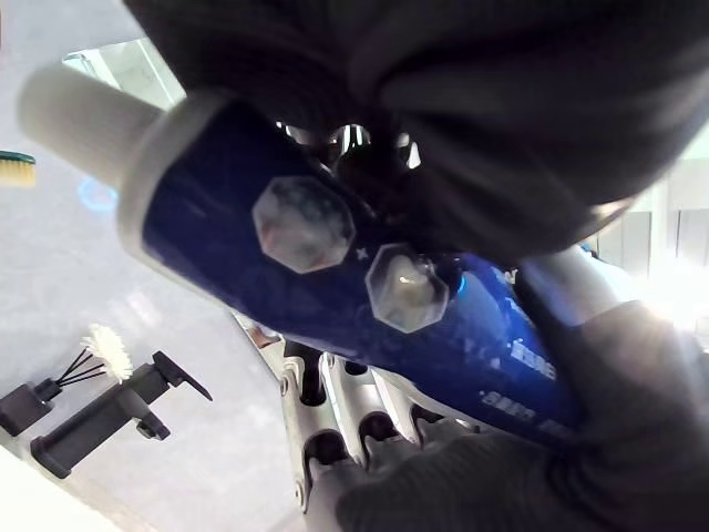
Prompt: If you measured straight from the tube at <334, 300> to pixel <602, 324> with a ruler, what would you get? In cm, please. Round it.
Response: ~6 cm.

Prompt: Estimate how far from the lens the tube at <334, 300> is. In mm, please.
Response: ~62 mm.

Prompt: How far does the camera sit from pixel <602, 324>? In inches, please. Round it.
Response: ~3 in.

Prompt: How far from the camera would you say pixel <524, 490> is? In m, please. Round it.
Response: ~0.07 m.

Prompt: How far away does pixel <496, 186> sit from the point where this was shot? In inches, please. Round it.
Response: ~2 in.

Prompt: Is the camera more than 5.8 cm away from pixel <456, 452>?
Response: Yep.

